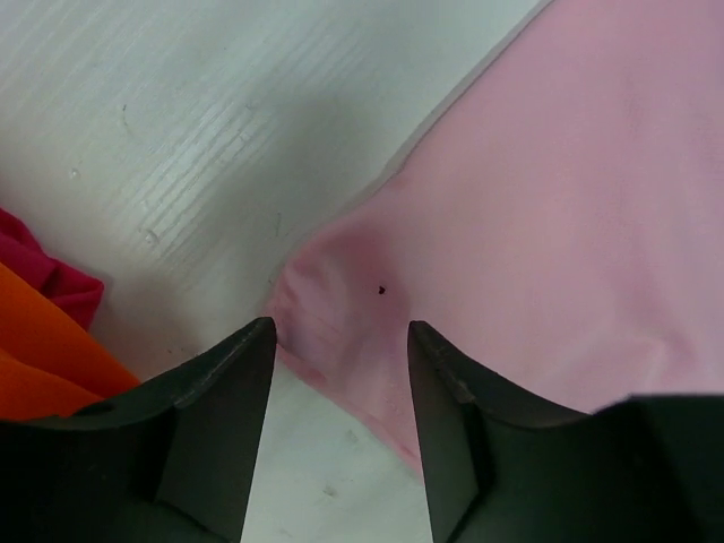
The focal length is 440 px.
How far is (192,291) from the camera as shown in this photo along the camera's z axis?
154 mm

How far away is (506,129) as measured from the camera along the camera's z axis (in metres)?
0.148

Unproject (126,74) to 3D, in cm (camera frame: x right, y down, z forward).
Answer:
(-6.8, -6.0, 12.9)

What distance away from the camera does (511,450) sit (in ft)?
0.169

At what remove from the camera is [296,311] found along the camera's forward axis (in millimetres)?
161

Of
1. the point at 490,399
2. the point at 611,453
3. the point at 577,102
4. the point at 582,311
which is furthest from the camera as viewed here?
the point at 582,311

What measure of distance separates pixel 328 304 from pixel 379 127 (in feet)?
0.209

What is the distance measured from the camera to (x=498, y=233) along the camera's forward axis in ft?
0.525

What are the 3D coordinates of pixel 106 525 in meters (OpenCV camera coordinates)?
(-0.033, 0.033, 0.058)

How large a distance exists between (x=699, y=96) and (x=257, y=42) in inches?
5.93

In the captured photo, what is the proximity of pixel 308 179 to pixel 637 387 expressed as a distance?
6.56 inches

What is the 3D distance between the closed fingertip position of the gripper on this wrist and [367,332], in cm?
2.0

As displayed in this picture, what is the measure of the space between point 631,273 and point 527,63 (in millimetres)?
91

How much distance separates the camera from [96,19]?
0.406 ft

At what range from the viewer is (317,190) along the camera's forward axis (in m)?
0.147

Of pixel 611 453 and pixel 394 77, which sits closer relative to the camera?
pixel 611 453

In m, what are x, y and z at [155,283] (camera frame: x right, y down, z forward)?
(-0.069, 0.002, 0.151)

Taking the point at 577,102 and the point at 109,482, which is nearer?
the point at 109,482

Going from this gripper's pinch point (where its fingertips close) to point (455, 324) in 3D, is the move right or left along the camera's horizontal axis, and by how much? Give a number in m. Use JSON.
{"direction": "right", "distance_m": 0.043}

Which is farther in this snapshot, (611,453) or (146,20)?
(146,20)

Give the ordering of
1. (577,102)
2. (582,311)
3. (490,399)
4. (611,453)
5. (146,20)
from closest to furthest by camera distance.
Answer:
1. (611,453)
2. (490,399)
3. (146,20)
4. (577,102)
5. (582,311)

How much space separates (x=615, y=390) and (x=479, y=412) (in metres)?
0.154

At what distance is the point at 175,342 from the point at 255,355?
2.02 inches

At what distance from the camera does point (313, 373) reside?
17.0 centimetres

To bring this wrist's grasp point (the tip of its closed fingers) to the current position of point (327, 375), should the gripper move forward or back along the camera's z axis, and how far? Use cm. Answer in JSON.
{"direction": "forward", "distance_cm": 2.2}

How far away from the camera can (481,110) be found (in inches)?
5.72

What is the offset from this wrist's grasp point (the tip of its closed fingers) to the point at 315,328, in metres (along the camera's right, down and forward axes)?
(-0.010, 0.001, 0.014)
